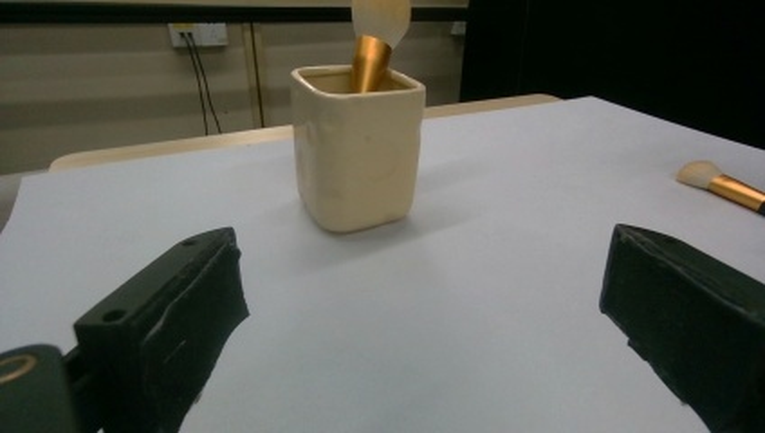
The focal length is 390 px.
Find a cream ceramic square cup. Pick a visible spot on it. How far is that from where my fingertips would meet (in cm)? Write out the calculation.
Where the fingertips would meet: pixel (416, 242), depth ~ 11.4 cm
Cream ceramic square cup: pixel (358, 128), depth ~ 25.6 cm
Ahead = object depth - fingertip depth = 25.6 - 11.4 = 14.2 cm
Right of the fingertips ~ -2.6 cm
Down from the fingertips ~ -6.5 cm
Distance = sqrt(ahead**2 + right**2 + down**2) = sqrt(14.2**2 + (-2.6)**2 + (-6.5)**2) = 15.8 cm
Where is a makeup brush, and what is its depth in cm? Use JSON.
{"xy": [699, 175], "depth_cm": 40.4}
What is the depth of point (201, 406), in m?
0.185
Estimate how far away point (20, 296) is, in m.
0.237
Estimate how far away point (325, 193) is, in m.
0.283
